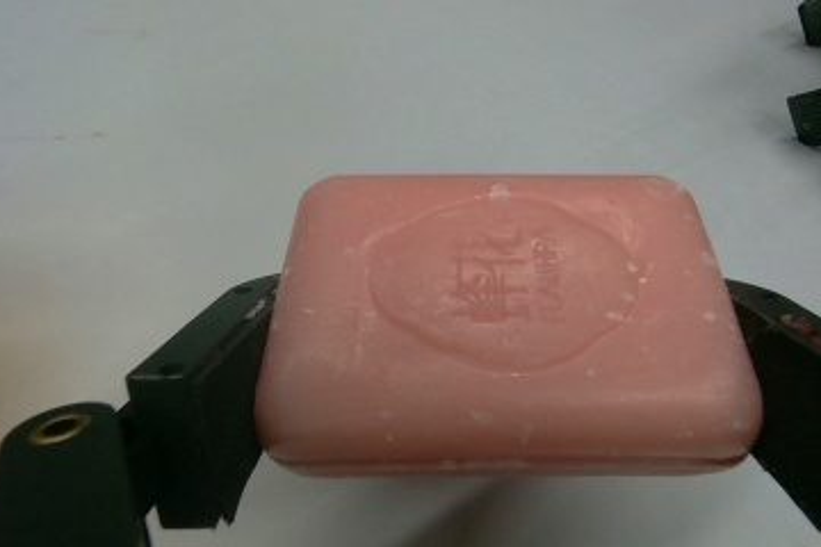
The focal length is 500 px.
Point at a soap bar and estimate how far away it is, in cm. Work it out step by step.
Position in the image: (505, 338)
Opposite edges: (272, 325), (737, 325)
Apparent size = 737 - 272 = 465 px
Actual size: about 6.7 cm
Distance from the camera = focal length * actual size / apparent size = 500 * 6.7 / 465 = 7.2 cm
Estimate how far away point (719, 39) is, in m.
0.250
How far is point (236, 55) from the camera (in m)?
0.229
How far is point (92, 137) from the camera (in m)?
0.196
